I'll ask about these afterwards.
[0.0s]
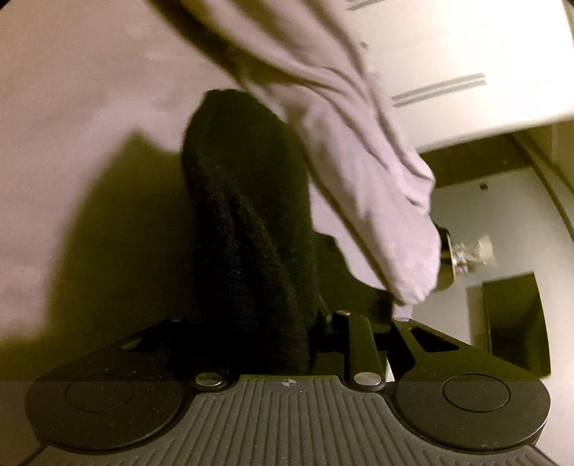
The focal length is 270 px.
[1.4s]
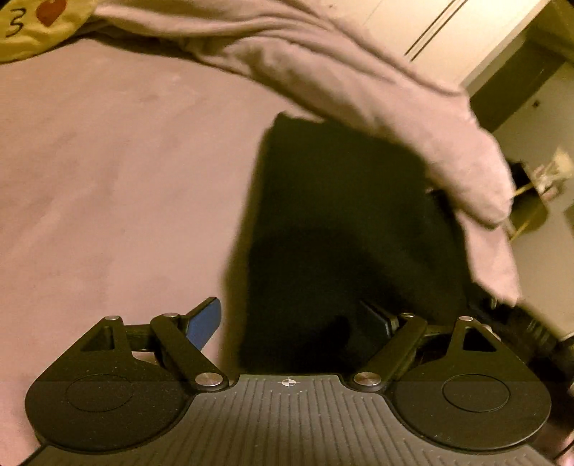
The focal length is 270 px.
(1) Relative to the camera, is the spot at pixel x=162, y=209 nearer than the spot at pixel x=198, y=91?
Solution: Yes
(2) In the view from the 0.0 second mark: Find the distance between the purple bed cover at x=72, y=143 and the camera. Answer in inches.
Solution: 5.9 inches
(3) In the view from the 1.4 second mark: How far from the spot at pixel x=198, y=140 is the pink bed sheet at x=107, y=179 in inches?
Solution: 4.7 inches
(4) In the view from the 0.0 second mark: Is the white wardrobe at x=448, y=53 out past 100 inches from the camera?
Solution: No
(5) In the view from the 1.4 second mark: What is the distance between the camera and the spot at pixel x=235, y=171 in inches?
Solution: 11.6 inches
